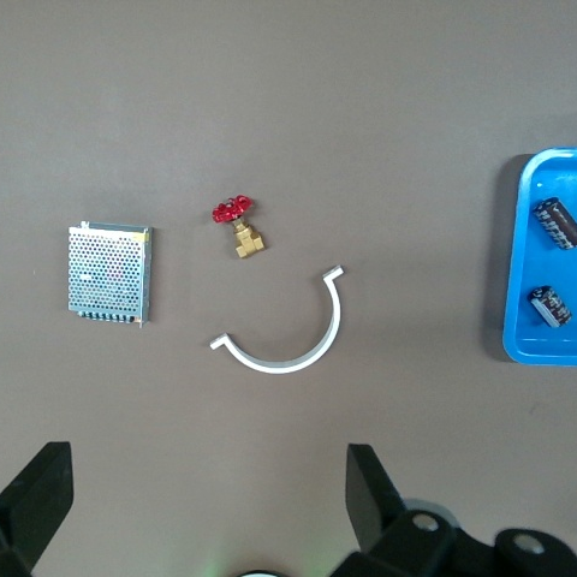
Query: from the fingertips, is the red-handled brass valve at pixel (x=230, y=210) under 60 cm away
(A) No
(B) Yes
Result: (B) Yes
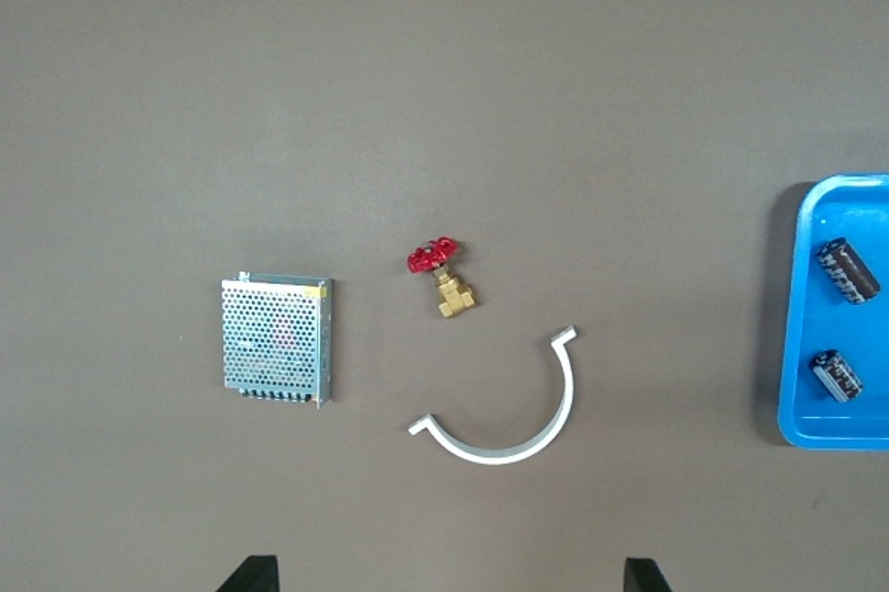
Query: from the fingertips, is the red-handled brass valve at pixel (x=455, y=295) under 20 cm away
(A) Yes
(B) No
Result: (B) No
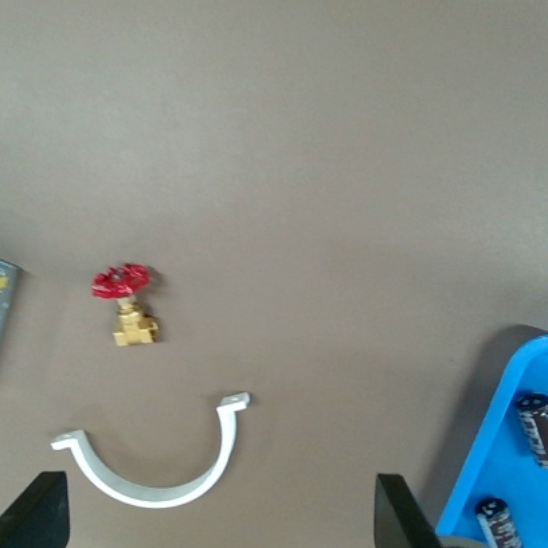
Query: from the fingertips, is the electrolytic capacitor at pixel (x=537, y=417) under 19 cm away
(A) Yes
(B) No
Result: (B) No
